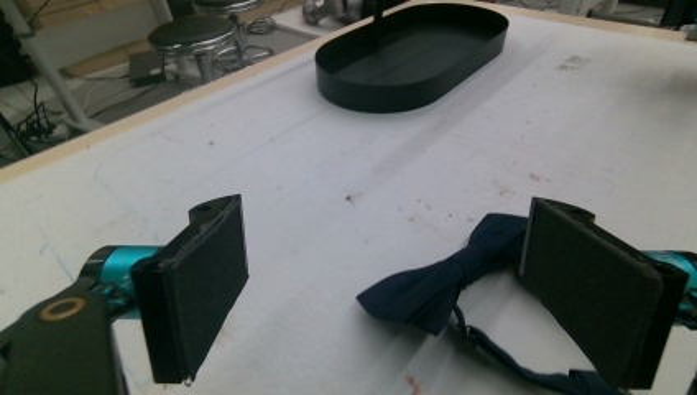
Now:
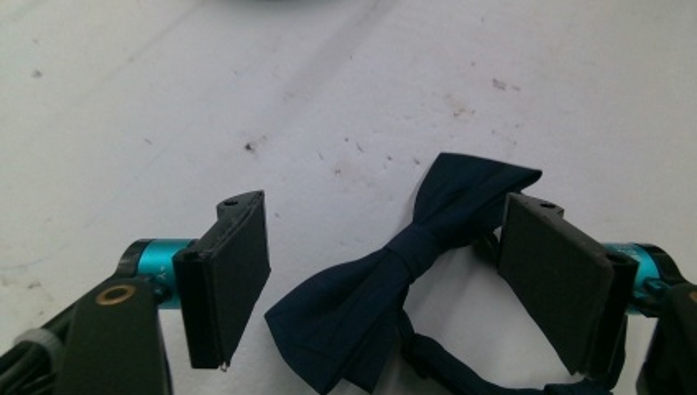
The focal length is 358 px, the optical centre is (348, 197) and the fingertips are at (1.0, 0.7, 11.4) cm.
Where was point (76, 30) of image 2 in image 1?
[238, 121]
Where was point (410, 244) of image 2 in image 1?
[465, 255]
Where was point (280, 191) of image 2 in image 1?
[369, 227]
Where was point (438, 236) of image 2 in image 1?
[484, 252]
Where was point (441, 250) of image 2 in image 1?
[487, 268]
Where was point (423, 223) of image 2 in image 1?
[474, 243]
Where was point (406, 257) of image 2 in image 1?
[463, 262]
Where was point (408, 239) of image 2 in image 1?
[464, 252]
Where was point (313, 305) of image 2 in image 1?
[393, 288]
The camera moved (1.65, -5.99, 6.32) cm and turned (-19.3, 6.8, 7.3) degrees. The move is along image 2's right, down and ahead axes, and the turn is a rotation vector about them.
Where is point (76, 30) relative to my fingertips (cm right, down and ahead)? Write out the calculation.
In image 1: (238, 121)
Lens distortion: small
Corrected for the turn = (238, 121) rotated by (19.3, -6.8, -7.3) degrees = (150, -7)
Disparity in x = 150 - 76 = 74 px
Pixels from centre = 150 - 348 = -198 px
Depth = (focal length · move right - pixels from centre · move ahead) / disparity = (358 · 1.65 - (-198) · 6.32) / 74 = (590.7 - (-1251.36)) / 74 = 1842.06 / 74 = 24.9 cm
Right of the camera ≈ -19.1 cm
Down from the camera ≈ -11.7 cm
Offset = (right, down, depth) - fingertips = (-19.1, -11.7, 24.9) - (1.0, 0.7, 11.4) = (-20.1, -12.4, 13.5) cm
Would closing now pinch that exact spot? no
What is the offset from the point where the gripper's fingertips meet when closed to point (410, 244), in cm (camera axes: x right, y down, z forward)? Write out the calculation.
In image 1: (465, 255)
Lens distortion: small
Corrected for the turn = (465, 255) rotated by (19.3, -6.8, -7.3) degrees = (419, 121)
Disparity in y = 121 - 244 = -123 px
Pixels from centre = 121 - 197 = -76 px
Depth = (focal length · move down - pixels from centre · move ahead) / disparity = (358 · (-5.99) - (-76) · 6.32) / (-123) = (-2144.42 - (-480.32)) / (-123) = -1664.1 / (-123) = 13.5 cm
Right of the camera = (x - centre x) · depth / focal length = (410 - 348) · 13.5 / 358 = 2.3 cm
Down from the camera = (y - centre y) · depth / focal length = (244 - 197) · 13.5 / 358 = 1.8 cm
Offset = (right, down, depth) - fingertips = (2.3, 1.8, 13.5) - (1.0, 0.7, 11.4) = (1.3, 1.1, 2.1) cm
Would closing now pinch that exact spot? no
